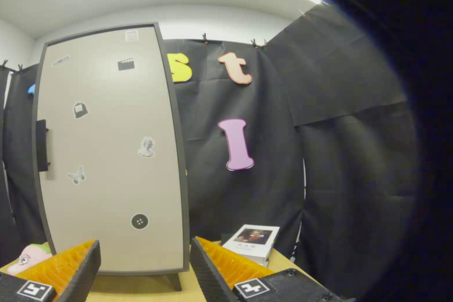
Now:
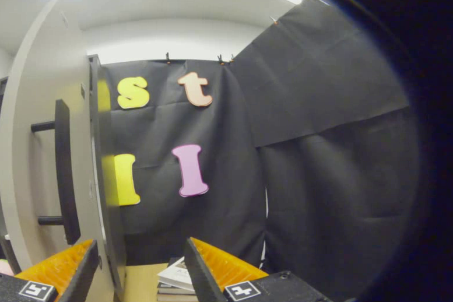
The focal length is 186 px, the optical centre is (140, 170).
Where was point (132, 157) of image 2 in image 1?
hidden
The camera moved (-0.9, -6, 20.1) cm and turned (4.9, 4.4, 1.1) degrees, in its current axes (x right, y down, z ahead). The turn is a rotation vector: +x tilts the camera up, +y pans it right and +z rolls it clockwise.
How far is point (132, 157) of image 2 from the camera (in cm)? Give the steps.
In image 1: hidden, so can't triangulate
Depth ≈ 93.9 cm
